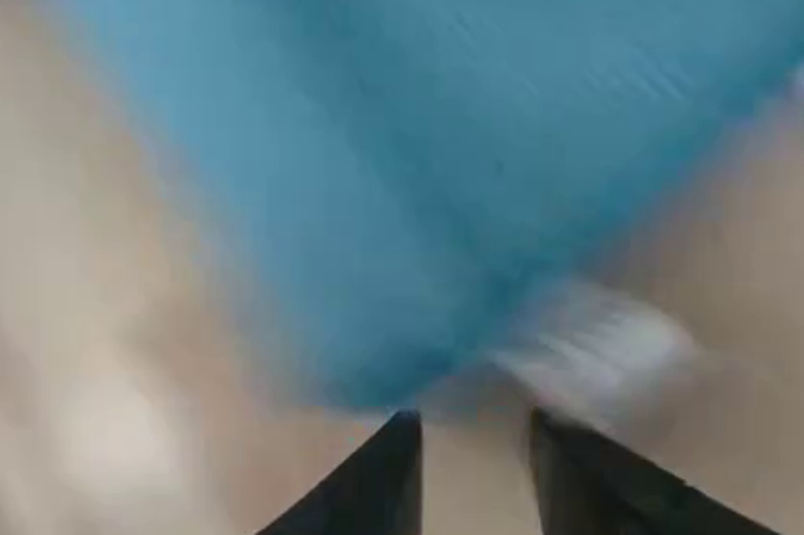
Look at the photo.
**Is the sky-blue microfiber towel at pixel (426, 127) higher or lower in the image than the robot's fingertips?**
Higher

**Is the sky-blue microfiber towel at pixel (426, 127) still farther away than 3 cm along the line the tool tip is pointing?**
No

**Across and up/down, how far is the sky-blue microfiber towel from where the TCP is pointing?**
Left 0.9 cm, up 4.9 cm

